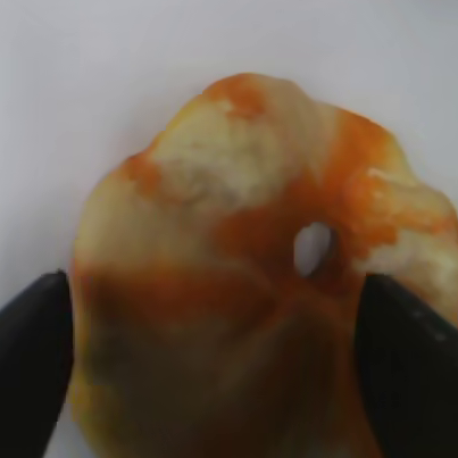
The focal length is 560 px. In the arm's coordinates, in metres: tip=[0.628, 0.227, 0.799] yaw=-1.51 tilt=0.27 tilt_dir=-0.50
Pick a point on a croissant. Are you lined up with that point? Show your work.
Croissant: pixel (272, 255)
Spot straight below the gripper: (215, 320)
Offset right in the picture ≈ 0.014 m
Offset up in the picture ≈ 0.013 m
Picture right, in the arm's axes = (cos(yaw), sin(yaw)) = (cos(-1.51), sin(-1.51)) = (0.061, -0.998)
Picture up, in the arm's axes = (-sin(yaw), cos(yaw)) = (0.998, 0.061)
Move = offset right * picture right + offset up * picture up = 0.014 * (0.061, -0.998) + 0.013 * (0.998, 0.061) = (0.014, -0.013) m
Target = tip + move = (0.628, 0.227) + (0.014, -0.013) = (0.642, 0.214) m
Length of the move = sqrt(0.014^2 + (-0.013)^2) = 0.019 m
Lined up (within 0.02 m)? 0.019 < 0.02, so yes
